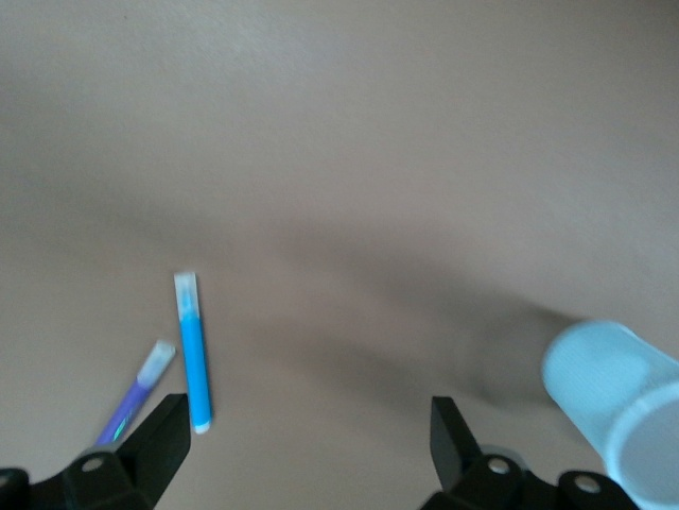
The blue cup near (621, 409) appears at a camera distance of 24 centimetres.
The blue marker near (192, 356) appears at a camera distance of 32 centimetres.
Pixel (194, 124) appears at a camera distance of 29 centimetres.
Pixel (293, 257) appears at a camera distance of 31 centimetres.
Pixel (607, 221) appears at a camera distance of 30 centimetres.
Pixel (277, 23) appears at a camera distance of 27 centimetres.
